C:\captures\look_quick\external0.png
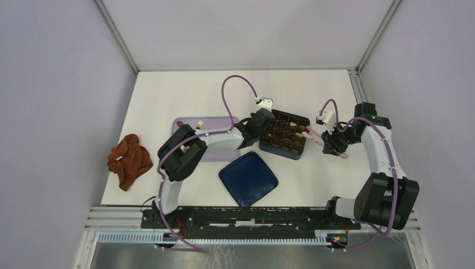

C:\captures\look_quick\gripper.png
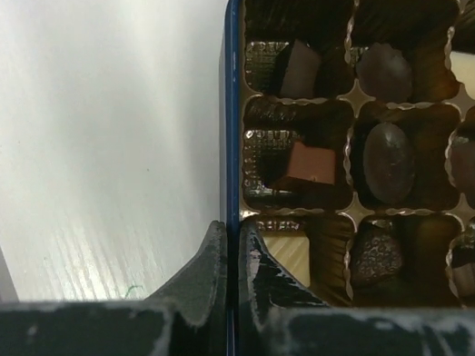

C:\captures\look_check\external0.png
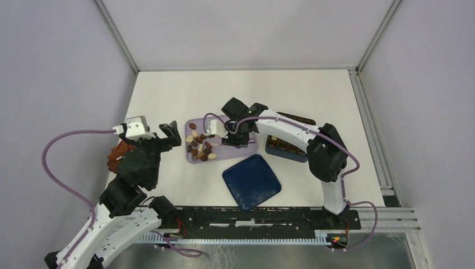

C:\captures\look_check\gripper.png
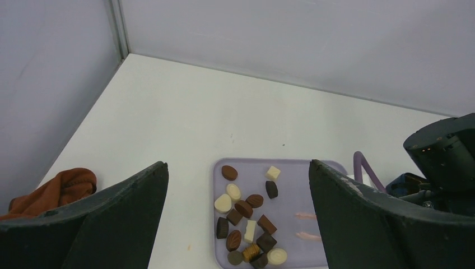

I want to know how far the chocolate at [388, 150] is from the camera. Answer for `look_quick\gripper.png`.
164 millimetres
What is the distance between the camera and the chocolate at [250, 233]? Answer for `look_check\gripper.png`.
418 millimetres
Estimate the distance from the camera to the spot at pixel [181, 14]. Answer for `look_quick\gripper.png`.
190 millimetres
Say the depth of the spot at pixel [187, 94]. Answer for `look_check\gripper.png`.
631 millimetres
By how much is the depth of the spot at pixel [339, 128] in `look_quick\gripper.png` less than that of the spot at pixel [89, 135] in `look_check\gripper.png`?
347 millimetres
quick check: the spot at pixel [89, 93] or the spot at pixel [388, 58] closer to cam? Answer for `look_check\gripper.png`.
the spot at pixel [89, 93]
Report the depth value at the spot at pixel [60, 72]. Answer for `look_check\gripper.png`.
480 millimetres
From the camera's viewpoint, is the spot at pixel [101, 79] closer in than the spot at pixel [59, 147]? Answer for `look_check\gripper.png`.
no
